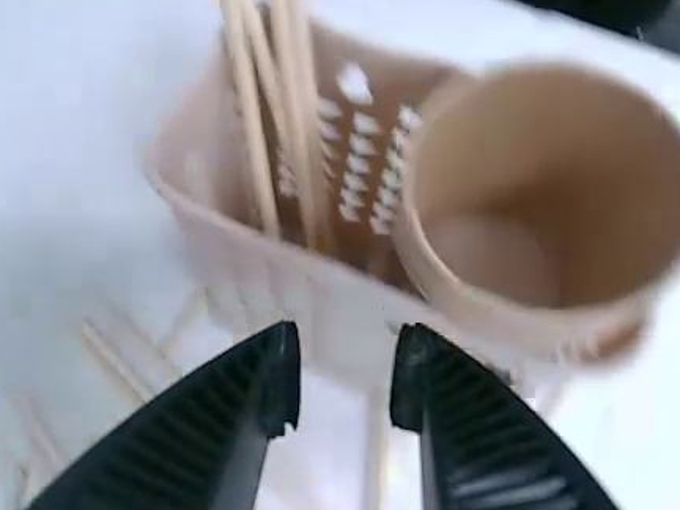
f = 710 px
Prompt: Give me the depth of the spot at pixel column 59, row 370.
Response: Around 33.0 cm.

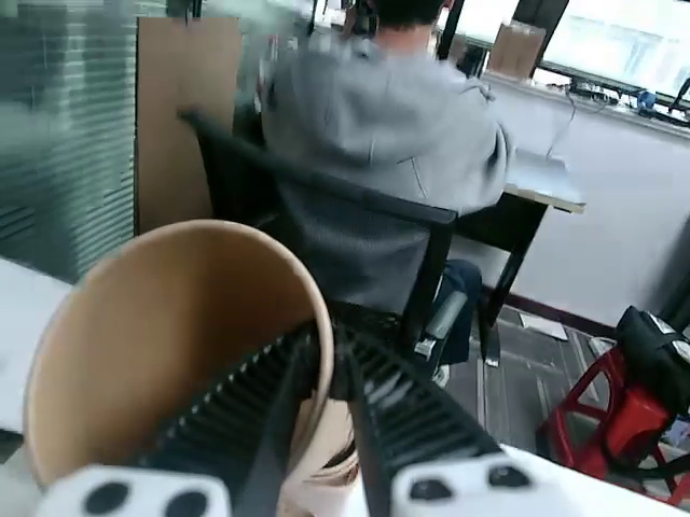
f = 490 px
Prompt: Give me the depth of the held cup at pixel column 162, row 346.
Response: Around 16.3 cm.

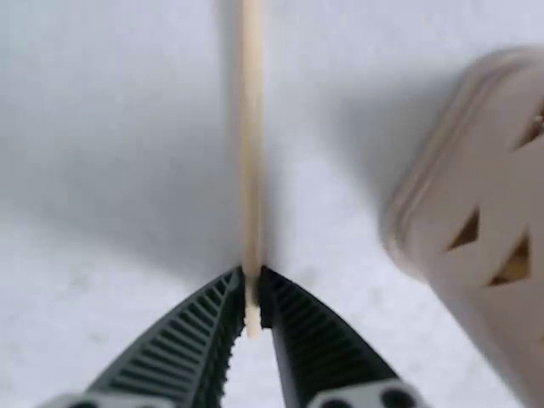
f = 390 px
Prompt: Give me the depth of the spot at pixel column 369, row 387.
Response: Around 7.6 cm.

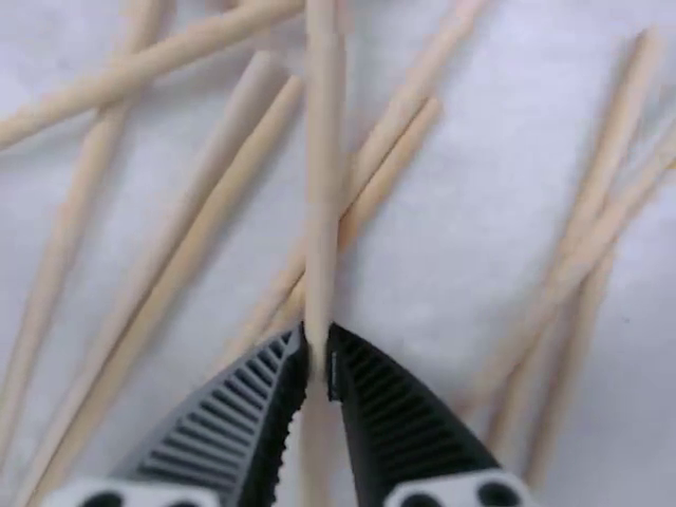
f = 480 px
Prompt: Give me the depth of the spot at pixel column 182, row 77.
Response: Around 10.8 cm.

